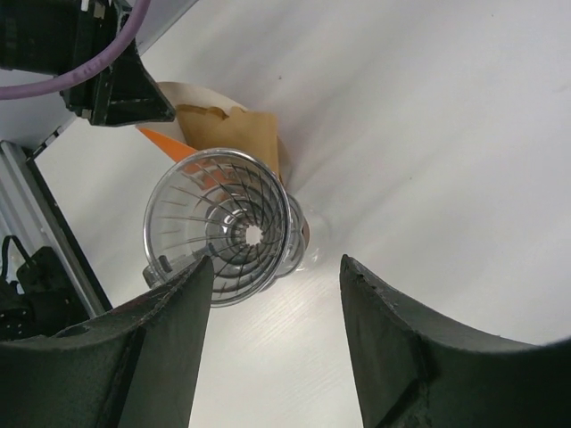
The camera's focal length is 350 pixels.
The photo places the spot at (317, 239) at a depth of 42.0 cm.
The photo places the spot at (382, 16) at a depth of 43.2 cm.
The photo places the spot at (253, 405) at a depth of 41.7 cm.
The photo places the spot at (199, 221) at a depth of 26.9 cm.
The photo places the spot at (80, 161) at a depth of 53.3 cm.
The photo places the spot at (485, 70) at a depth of 39.2 cm.
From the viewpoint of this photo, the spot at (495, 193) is 37.4 cm away.
